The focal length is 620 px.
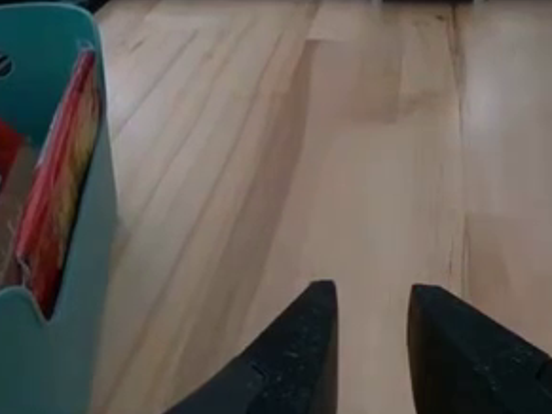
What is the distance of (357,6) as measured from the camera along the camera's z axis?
0.656 metres

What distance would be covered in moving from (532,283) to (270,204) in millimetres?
164

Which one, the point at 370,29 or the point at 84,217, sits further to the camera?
the point at 370,29

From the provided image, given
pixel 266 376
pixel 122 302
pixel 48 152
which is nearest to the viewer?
pixel 266 376

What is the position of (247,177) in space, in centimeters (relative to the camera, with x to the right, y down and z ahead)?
(-1.8, -2.0, 41.7)

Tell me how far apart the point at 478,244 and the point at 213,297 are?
151 mm

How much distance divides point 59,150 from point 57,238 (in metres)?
0.036

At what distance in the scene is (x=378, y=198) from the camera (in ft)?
1.265

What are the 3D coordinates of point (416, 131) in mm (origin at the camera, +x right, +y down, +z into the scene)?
(103, -55, 444)

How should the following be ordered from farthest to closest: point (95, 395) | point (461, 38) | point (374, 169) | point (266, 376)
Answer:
1. point (461, 38)
2. point (374, 169)
3. point (95, 395)
4. point (266, 376)

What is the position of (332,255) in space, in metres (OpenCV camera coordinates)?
(0.033, 0.027, 0.347)

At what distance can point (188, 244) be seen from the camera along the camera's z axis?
14.48 inches

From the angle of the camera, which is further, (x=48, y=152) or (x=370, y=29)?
(x=370, y=29)

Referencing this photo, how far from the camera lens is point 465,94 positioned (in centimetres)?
48.2

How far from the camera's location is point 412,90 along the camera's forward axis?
49.5 cm

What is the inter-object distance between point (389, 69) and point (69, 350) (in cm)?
37.8

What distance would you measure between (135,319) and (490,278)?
0.617 feet

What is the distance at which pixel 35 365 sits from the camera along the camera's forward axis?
0.210m

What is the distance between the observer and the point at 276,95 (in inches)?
19.98

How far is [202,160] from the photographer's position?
44.0 cm

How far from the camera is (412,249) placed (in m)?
0.345

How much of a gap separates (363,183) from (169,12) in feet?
1.279

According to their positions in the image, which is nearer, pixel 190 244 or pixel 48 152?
pixel 48 152
